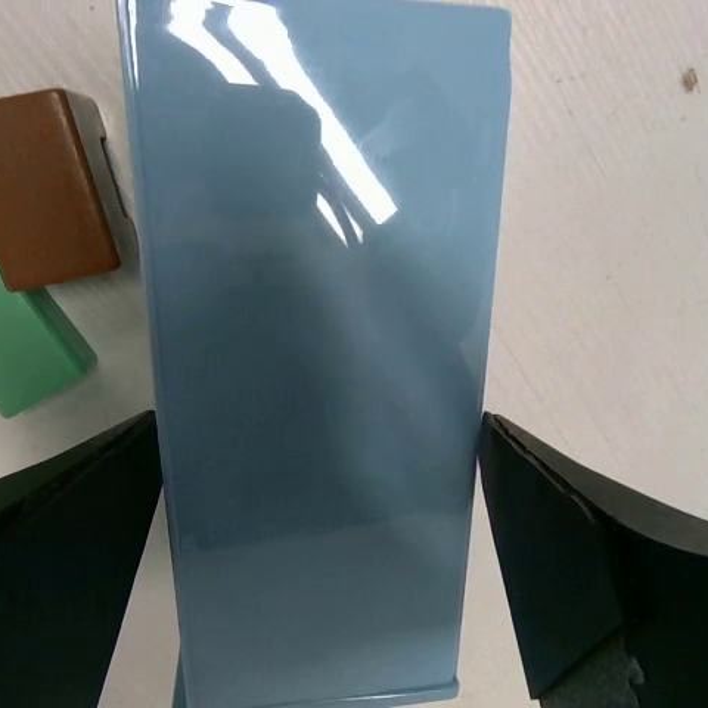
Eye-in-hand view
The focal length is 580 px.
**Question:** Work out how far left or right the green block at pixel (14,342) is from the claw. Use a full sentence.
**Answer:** Measured left/right from the fingertips, the green block at pixel (14,342) sits 8.9 centimeters left.

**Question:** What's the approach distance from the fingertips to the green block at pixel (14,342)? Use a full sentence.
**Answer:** Moving straight along its axis, the tool tip reaches the level of the green block at pixel (14,342) after 2.6 centimeters.

